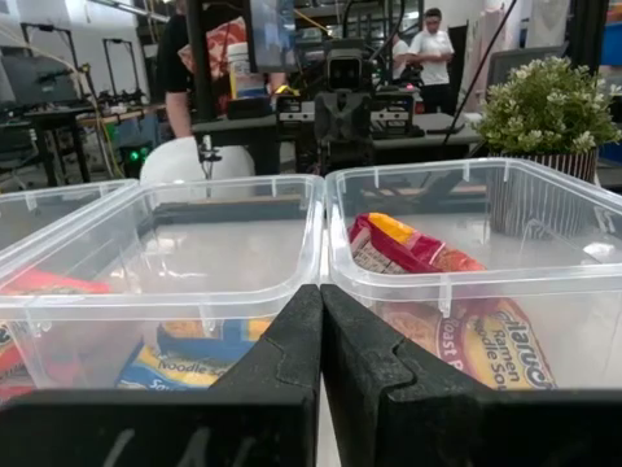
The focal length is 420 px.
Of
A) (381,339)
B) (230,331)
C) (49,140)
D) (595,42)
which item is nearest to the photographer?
(381,339)

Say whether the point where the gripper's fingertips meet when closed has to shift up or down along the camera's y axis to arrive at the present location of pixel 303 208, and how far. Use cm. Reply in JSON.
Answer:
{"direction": "up", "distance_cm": 4.5}

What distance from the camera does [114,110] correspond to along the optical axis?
4.772 m

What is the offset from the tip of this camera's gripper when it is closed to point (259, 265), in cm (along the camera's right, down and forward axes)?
(-5.7, 1.3, 33.1)

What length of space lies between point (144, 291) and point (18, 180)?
483.9 cm

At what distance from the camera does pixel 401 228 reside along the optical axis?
288 millimetres

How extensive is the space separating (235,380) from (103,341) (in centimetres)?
18.1

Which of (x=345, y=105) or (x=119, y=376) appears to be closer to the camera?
(x=119, y=376)

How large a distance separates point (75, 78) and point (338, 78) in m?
4.588

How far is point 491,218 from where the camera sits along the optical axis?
0.422 meters

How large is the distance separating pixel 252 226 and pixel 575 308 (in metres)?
0.299

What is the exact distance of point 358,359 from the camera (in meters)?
0.070

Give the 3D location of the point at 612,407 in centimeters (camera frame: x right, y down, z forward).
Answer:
(2.5, 1.5, 3.6)

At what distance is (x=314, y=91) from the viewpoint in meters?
0.558

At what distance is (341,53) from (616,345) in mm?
445

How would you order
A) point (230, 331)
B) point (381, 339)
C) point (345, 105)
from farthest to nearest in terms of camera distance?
point (345, 105)
point (230, 331)
point (381, 339)

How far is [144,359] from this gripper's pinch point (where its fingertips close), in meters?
0.142

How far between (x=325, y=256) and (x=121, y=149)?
17.060 feet

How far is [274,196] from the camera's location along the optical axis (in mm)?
418

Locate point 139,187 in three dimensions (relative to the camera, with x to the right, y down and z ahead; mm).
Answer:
(-168, -45, 400)

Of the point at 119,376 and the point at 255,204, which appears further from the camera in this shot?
the point at 255,204

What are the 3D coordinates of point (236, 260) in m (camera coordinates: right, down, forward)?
(-0.079, 0.028, 0.441)

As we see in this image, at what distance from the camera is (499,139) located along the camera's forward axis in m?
0.589

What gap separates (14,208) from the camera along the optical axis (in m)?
0.422

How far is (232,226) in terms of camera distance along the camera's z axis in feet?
1.417

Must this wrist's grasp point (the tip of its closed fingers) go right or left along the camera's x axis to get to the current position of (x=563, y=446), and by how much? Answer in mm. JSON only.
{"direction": "right", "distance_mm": 19}

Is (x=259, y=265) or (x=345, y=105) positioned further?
(x=345, y=105)
